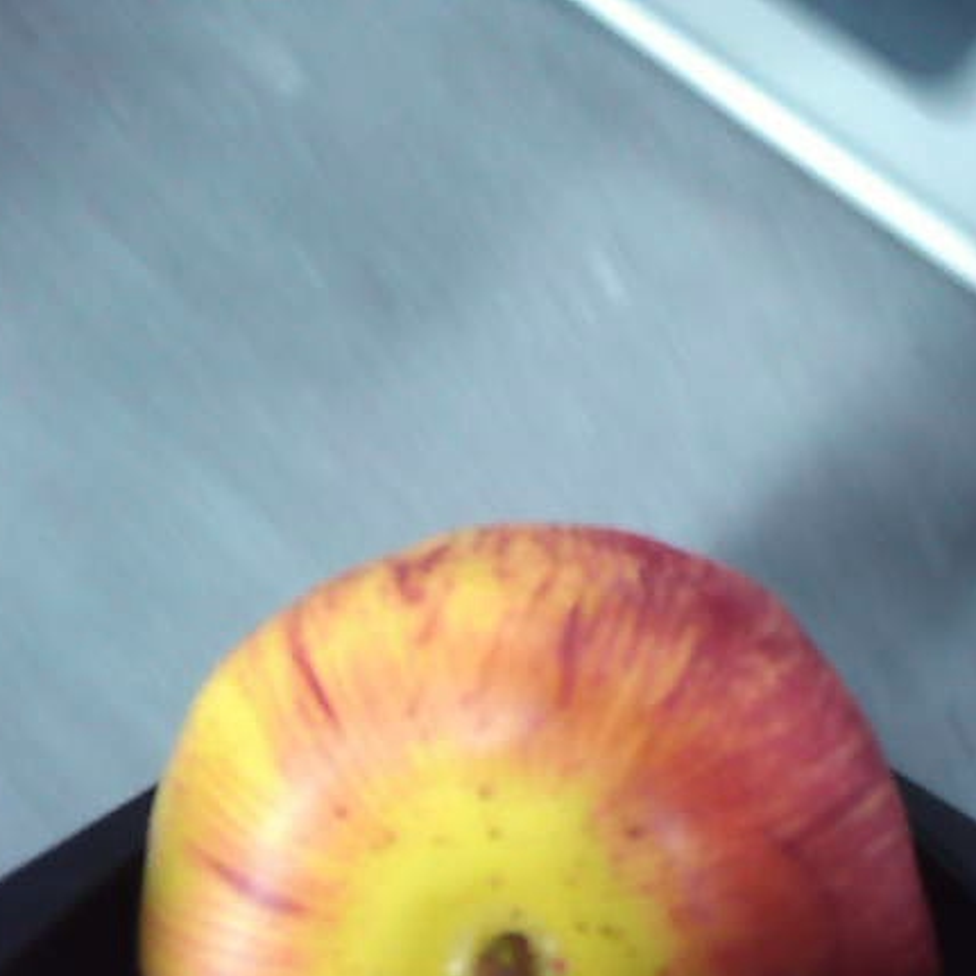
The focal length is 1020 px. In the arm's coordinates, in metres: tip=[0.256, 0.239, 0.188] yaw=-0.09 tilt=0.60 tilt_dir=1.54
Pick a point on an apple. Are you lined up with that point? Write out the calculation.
Apple: pixel (533, 825)
Going straight down, the gripper lands at: (535, 783)
Error right in the image ≈ 0.001 m
Error up in the image ≈ -0.003 m
Image right, in the arm's axes = (cos(yaw), sin(yaw)) = (cos(-0.09), sin(-0.09)) = (0.996, -0.090)
Image up, in the arm's axes = (-sin(yaw), cos(yaw)) = (0.090, 0.996)
Move = error right × image right + error up × image up = 0.001 × (0.996, -0.090) + (-0.003) × (0.090, 0.996) = (0.001, -0.003) m
Goal = tip + move = (0.256, 0.239) + (0.001, -0.003) = (0.257, 0.236) m
Distance to move = √(0.001² + (-0.003)²) = 0.003 m
Lined up (within 0.02 m)? 0.003 < 0.02, so yes
